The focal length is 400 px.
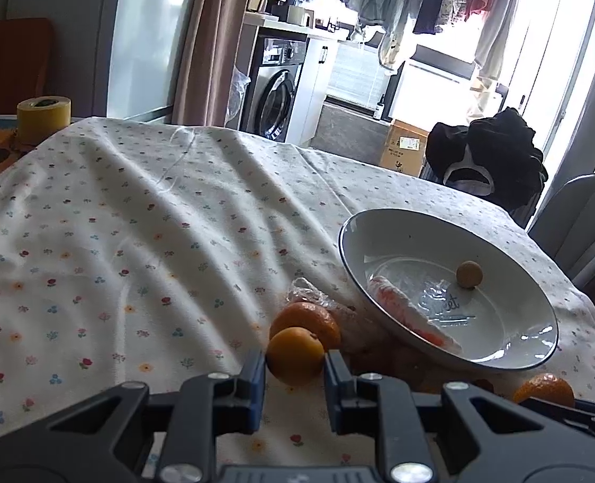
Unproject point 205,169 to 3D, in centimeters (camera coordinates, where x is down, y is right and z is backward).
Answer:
(-8.3, -10.5, -43.8)

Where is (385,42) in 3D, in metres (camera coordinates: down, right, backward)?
(-1.082, 0.471, -1.902)

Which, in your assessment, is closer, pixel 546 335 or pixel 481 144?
pixel 546 335

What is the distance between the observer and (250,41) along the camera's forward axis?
4.841ft

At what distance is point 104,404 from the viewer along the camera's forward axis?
7.7 cm

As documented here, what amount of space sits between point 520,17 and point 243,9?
59.31 inches

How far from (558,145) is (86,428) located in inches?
65.19

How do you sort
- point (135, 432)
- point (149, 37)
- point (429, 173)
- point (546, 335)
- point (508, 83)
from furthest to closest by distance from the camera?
point (508, 83)
point (429, 173)
point (149, 37)
point (546, 335)
point (135, 432)

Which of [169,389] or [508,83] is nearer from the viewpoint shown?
[169,389]

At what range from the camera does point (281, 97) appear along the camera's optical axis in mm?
1964

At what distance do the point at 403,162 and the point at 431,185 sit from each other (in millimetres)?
1904

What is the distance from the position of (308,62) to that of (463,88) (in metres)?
1.082

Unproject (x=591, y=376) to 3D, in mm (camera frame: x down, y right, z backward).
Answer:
(122, 278, -278)

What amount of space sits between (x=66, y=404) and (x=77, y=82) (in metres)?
0.975

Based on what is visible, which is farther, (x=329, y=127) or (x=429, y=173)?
(x=329, y=127)

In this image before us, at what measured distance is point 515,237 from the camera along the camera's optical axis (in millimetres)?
506

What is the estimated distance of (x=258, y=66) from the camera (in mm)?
1592

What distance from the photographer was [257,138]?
1.841ft

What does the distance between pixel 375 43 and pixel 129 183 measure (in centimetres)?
225.4

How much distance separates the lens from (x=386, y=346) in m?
0.238

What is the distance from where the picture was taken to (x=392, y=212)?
1.207 feet

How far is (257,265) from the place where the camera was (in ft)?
1.000

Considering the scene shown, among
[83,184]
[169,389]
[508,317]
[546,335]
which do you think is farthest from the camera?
[83,184]
